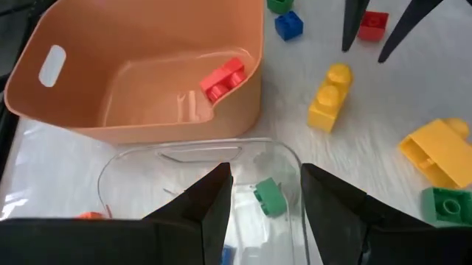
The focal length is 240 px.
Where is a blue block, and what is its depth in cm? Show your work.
Pixel: (289, 23)
Opposite edges: (284, 15), (294, 37)
Apparent size = sqrt((294 - 284)**2 + (37 - 15)**2) = 24 px
Real size ~ 3.5 cm
Distance = focal length * real size / apparent size = 240 * 3.5 / 24 = 35.0 cm
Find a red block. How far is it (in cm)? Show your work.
Pixel: (226, 76)
Opposite edges: (204, 93), (243, 65)
Apparent size = sqrt((243 - 204)**2 + (93 - 65)**2) = 48 px
Real size ~ 6.5 cm
Distance = focal length * real size / apparent size = 240 * 6.5 / 48 = 32.5 cm
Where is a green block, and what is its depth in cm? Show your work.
Pixel: (268, 193)
Opposite edges: (262, 182), (279, 215)
Apparent size = sqrt((279 - 262)**2 + (215 - 182)**2) = 37 px
Real size ~ 3.8 cm
Distance = focal length * real size / apparent size = 240 * 3.8 / 37 = 24.6 cm
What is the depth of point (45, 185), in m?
0.34
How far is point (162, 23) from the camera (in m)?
0.34
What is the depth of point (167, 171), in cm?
30.9
